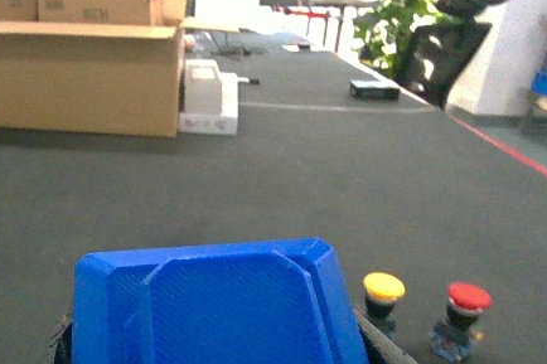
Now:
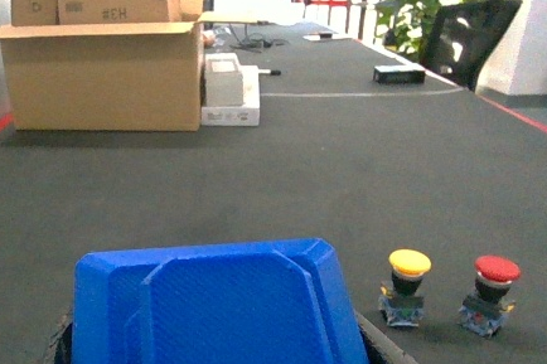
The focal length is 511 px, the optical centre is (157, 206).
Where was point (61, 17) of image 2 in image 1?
[40, 13]
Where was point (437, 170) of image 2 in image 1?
[410, 190]
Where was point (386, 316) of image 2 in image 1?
hidden
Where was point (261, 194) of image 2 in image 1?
[237, 206]
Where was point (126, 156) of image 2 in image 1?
[101, 160]
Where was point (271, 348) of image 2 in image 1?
on the gripper
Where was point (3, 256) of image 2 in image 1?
out of view
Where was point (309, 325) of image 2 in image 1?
on the gripper
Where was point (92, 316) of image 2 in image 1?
on the gripper
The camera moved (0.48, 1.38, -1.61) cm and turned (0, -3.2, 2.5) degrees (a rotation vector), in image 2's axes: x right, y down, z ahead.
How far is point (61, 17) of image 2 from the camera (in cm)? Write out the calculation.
Match in image 1: (40, 13)
Lens distortion: small
Without the rotation = (40, 13) rotated by (0, 3.2, -2.5) degrees = (62, 20)
Disparity in y = 20 − 17 = 3 px, too small to triangulate
Depth by eye ≈ 116.0 cm
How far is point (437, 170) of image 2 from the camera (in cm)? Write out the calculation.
Match in image 1: (410, 190)
Lens distortion: small
Without the rotation = (410, 190) rotated by (0, 3.2, -2.5) degrees = (446, 178)
Disparity in x = 446 − 437 = 9 px, too small to triangulate
Depth by eye ≈ 93.5 cm
